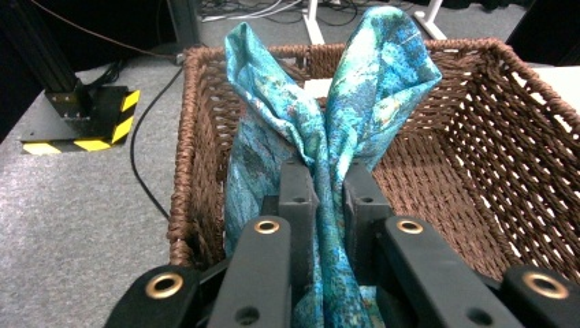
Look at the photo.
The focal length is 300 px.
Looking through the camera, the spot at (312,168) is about 0.103 m away.
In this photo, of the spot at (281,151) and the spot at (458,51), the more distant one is the spot at (458,51).
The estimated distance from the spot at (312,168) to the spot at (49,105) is 1.369 m.
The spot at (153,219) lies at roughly 0.907 m from the camera.
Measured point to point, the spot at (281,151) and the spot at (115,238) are 0.921 m apart.
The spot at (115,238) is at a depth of 0.859 m.
